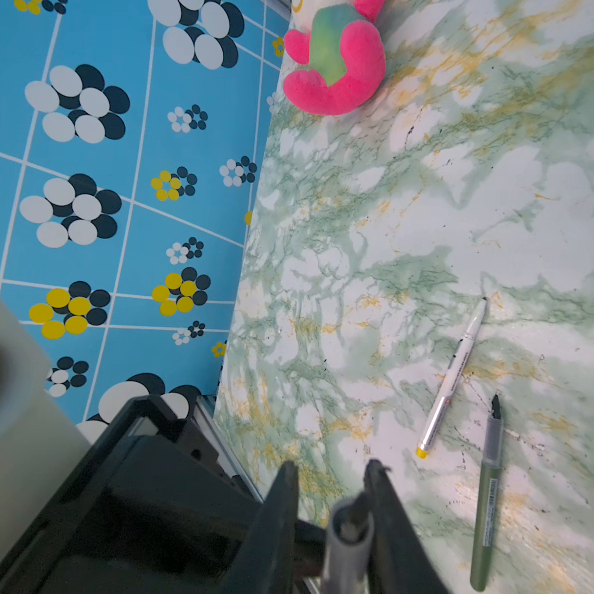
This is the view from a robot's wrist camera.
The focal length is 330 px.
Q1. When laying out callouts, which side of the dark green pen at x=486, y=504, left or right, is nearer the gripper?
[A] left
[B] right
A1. [A]

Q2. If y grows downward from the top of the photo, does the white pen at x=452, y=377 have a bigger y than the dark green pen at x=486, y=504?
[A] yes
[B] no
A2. [B]

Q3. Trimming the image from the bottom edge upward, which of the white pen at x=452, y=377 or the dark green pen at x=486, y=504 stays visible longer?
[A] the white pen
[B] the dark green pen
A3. [A]

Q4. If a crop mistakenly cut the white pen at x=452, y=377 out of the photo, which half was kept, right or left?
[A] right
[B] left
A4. [B]

